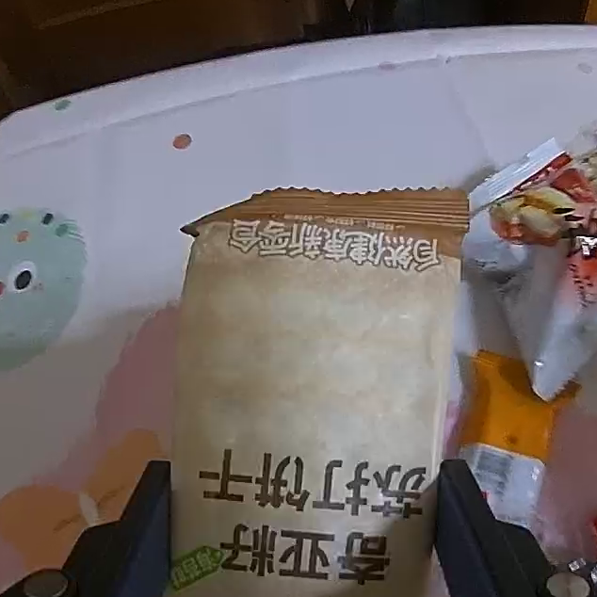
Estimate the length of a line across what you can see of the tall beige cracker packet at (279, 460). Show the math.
Real size ~ 5.1 cm
Edges: (173, 452), (435, 473)
Apparent size = sqrt((435 - 173)**2 + (473 - 452)**2) = 263 px
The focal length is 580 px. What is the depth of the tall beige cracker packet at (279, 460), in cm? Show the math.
Distance = focal length * real size / apparent size = 580 * 5.1 / 263 = 11.2 cm
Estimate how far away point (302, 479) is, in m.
0.11
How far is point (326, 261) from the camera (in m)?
0.12
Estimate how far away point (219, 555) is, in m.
0.10
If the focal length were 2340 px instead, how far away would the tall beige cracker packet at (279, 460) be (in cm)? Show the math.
Distance = focal length * real size / apparent size = 2340 * 5.1 / 263 = 45.4 cm
